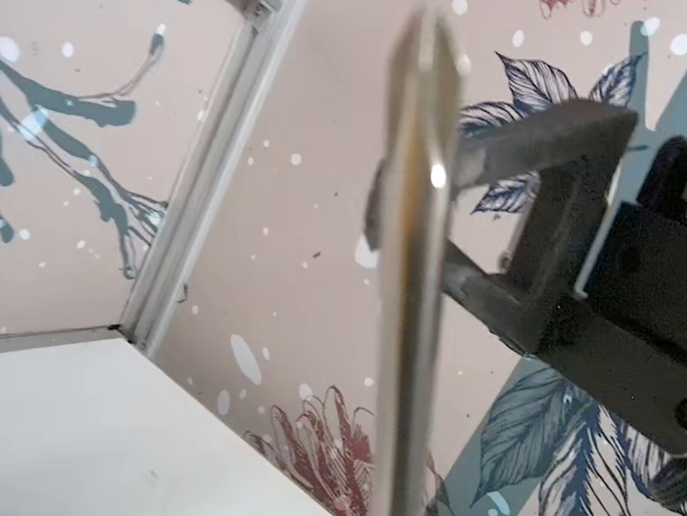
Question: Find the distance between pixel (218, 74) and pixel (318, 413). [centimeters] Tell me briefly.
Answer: roughly 38.2cm

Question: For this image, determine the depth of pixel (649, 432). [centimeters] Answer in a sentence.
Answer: It's 14.1cm away.

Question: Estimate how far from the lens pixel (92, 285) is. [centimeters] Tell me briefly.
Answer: About 71.7cm from the camera.

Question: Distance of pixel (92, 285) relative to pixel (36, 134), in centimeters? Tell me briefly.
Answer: About 19.2cm apart.

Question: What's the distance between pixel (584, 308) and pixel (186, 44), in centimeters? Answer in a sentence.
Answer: They're about 59.9cm apart.

